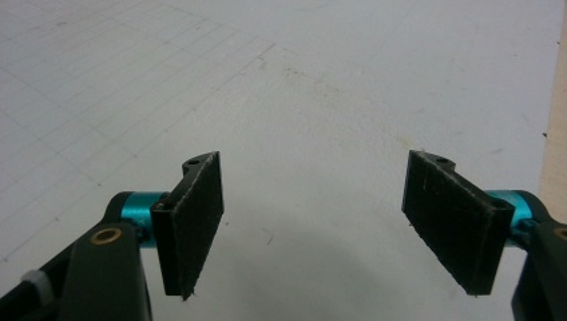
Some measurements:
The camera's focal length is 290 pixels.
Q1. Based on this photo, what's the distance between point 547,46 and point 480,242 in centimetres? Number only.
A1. 27.0

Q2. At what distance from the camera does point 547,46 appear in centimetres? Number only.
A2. 23.9

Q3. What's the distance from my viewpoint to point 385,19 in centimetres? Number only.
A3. 26.7

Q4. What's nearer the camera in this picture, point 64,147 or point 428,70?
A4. point 64,147

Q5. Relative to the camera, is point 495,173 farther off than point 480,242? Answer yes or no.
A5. Yes

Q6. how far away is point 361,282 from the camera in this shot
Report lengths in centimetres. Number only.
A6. 12.3

